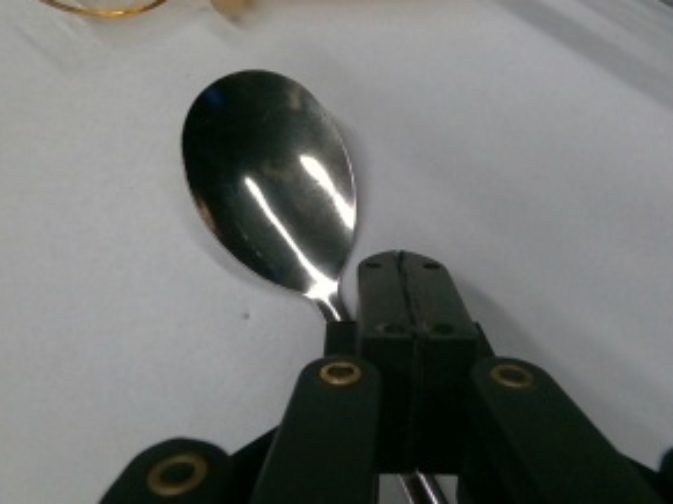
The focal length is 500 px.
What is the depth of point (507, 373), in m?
0.070
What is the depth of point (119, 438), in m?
0.104
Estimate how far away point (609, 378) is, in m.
0.104
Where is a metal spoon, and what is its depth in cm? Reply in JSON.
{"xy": [267, 165], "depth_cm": 9.8}
